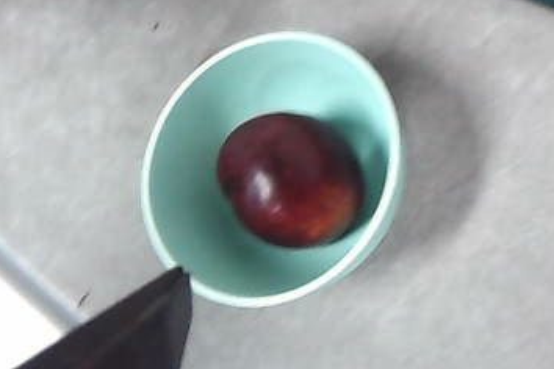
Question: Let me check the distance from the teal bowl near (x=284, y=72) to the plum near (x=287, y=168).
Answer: Somewhere around 5.1 centimeters.

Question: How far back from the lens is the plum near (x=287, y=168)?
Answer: It's roughly 28.6 centimeters from the lens.

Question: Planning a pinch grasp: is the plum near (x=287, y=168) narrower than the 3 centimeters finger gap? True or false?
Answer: false

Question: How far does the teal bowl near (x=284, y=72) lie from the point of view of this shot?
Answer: I'd estimate 31.6 centimeters.

